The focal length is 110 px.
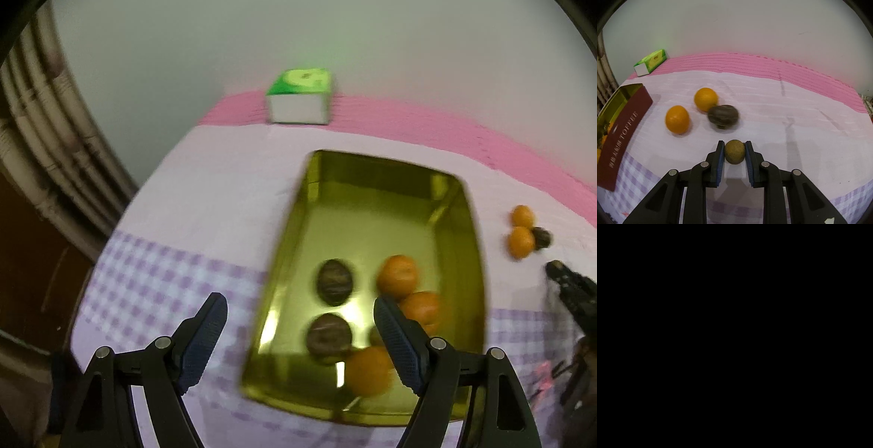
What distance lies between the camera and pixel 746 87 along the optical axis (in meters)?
0.202

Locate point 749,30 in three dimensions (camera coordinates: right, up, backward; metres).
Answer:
(0.048, 0.277, -0.254)

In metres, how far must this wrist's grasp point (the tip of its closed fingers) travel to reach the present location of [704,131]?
0.047

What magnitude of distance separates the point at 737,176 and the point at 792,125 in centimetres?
10.9

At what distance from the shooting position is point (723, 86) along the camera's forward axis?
20.5 cm

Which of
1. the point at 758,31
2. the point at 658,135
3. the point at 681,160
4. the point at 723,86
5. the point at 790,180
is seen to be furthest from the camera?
the point at 758,31

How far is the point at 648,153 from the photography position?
11.2cm

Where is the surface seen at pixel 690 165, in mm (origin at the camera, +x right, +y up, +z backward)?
(-52, -60, -110)

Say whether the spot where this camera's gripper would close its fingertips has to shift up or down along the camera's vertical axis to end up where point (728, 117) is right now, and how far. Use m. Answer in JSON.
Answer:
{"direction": "up", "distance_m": 0.036}

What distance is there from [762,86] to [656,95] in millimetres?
239

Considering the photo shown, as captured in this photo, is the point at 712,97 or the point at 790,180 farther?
the point at 712,97

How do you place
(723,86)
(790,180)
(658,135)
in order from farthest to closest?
(723,86) > (658,135) > (790,180)

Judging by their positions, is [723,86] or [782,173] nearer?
[782,173]

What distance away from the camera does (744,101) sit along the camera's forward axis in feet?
0.581

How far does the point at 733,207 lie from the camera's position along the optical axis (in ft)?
0.266

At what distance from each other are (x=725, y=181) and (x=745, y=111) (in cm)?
10.5

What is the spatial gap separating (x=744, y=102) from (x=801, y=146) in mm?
114

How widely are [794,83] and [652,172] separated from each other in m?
0.327

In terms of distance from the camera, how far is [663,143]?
0.414 ft

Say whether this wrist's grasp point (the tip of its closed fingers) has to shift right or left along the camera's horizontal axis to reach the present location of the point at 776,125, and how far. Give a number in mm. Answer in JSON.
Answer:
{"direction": "right", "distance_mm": 61}

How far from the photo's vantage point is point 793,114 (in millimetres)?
159

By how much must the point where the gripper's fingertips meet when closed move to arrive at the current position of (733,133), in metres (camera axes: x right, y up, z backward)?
(-0.002, 0.014, -0.010)

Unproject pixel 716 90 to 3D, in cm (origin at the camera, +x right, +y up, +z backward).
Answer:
(-3.4, 5.0, -19.7)

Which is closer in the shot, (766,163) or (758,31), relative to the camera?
(766,163)

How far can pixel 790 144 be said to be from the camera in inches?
4.96

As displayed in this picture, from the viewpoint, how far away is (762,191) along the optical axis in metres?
0.093

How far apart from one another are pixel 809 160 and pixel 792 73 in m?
0.244
